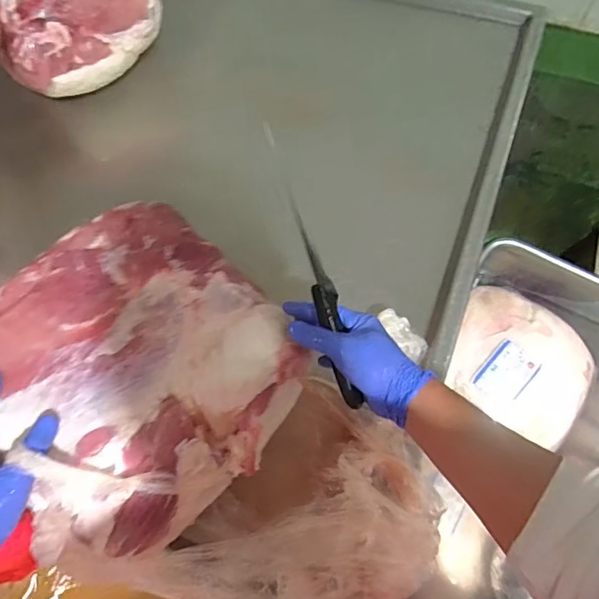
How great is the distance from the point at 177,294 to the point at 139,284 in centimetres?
4.5

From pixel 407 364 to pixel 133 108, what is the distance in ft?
2.634

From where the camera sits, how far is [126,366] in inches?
19.39

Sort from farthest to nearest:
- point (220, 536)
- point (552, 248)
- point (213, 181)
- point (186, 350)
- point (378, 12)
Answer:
point (552, 248) > point (213, 181) > point (378, 12) > point (220, 536) > point (186, 350)

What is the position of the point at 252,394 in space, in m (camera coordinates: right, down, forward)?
(-0.048, 0.098, 0.497)

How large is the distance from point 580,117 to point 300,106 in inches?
29.29

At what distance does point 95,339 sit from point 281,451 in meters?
0.287

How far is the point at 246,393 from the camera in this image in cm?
49.5

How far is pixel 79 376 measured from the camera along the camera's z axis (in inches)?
19.12

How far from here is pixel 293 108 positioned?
922 mm

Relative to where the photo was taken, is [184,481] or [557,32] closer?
[184,481]

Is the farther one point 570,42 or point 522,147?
point 522,147

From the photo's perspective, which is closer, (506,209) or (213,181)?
(213,181)

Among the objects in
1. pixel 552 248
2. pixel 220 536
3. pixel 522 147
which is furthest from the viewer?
pixel 552 248

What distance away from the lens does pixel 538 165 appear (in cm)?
134.4

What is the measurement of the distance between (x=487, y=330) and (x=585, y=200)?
705 millimetres

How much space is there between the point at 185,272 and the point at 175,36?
1.996 feet

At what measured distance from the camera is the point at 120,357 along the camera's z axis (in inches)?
19.62

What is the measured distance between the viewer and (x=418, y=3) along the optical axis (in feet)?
3.095

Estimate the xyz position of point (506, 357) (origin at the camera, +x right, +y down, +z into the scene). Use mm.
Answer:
(372, 106, 877)

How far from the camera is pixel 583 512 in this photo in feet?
1.119

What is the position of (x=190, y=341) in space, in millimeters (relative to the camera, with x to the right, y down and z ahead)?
(-115, 44, 511)

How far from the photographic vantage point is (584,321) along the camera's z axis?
3.159ft
